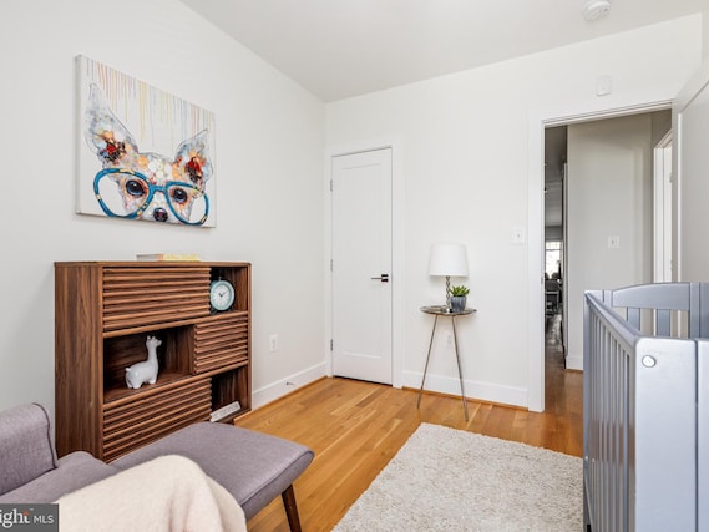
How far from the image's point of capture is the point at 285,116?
2.94 m

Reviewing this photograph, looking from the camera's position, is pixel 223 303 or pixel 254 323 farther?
pixel 254 323

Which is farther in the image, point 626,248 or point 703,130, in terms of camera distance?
point 626,248

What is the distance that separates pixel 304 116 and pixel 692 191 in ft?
8.62

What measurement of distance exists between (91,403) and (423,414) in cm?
184

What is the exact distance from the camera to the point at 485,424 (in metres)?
2.32

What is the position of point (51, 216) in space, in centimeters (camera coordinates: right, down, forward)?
(-127, -21, 164)

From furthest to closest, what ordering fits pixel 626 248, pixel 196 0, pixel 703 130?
pixel 626 248 → pixel 196 0 → pixel 703 130

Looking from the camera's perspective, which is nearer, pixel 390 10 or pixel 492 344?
pixel 390 10

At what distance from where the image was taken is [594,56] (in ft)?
7.64

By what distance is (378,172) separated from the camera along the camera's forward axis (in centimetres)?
313

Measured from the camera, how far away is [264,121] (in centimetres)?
273

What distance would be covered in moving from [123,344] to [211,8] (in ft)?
6.24

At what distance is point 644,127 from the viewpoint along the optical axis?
10.2 feet

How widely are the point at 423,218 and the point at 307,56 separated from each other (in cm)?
143

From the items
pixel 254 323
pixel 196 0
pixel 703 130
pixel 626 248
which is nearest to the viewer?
pixel 703 130

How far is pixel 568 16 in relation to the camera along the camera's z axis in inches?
83.8

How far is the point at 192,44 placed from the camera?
223cm

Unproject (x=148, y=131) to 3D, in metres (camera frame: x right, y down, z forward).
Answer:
(-1.04, -0.69, 1.96)

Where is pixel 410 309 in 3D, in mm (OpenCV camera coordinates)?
(458, 352, 3009)

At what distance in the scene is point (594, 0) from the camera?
6.45ft

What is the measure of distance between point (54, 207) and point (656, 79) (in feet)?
10.6

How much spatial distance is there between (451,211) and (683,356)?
97.2 inches
